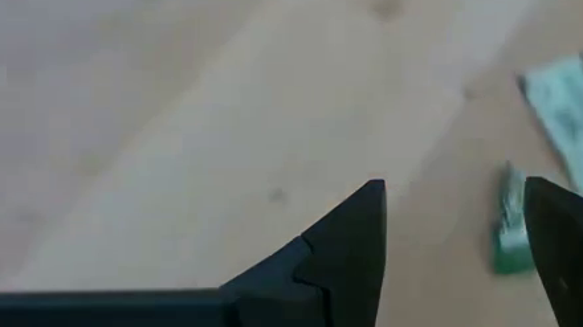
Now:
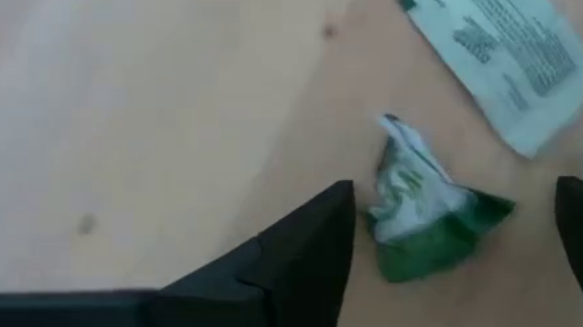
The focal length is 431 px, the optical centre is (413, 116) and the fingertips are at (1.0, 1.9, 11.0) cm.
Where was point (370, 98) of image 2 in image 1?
[494, 146]
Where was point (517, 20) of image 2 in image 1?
out of view
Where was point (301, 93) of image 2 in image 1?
[444, 133]
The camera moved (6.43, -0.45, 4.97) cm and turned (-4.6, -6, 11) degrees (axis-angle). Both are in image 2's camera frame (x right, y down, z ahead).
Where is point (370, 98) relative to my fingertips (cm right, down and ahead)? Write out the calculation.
Same point in image 1: (494, 146)
Lens distortion: small
With the camera's turn undone = (494, 146) rotated by (4.6, 6, -11) degrees = (543, 91)
Parallax in x = 543 - 370 = 173 px
Pixels from centre = 543 - 413 = 130 px
Depth = (focal length * move right - pixels from centre * move ahead) / parallax = (431 * 6.43 - 130 * 4.97) / 173 = (2771.33 - 646.1) / 173 = 2125.23 / 173 = 12.3 cm
Right of the camera = (x - centre x) * depth / focal length = (370 - 413) * 12.3 / 431 = -1.2 cm
Down from the camera = (y - centre y) * depth / focal length = (98 - 116) * 12.3 / 431 = -0.5 cm
From the fingertips = (right, down, depth) - fingertips = (-1.2, -0.5, 12.3) - (1.0, 1.9, 11.0) = (-2.2, -2.4, 1.3) cm
Would the fingertips close on that exact spot? no
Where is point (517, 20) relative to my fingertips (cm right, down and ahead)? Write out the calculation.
Same point in image 1: out of view, so can't triangulate
Depth ~ 12.2 cm
Right of the camera = (x - centre x) * depth / focal length = (517 - 413) * 12.2 / 431 = 2.9 cm
Down from the camera = (y - centre y) * depth / focal length = (20 - 116) * 12.2 / 431 = -2.7 cm
From the fingertips = (right, down, depth) - fingertips = (2.9, -2.7, 12.2) - (1.0, 1.9, 11.0) = (1.9, -4.6, 1.2) cm
Would the fingertips close on that exact spot? no
